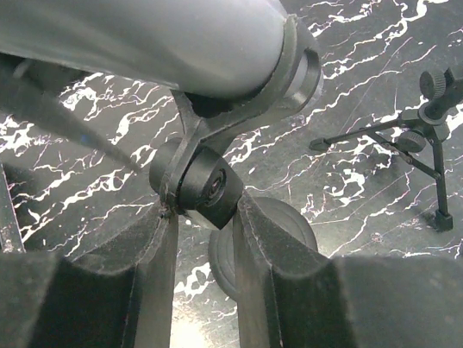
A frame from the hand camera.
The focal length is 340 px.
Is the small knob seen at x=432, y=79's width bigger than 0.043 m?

nope

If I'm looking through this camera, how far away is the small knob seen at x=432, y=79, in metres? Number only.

0.235

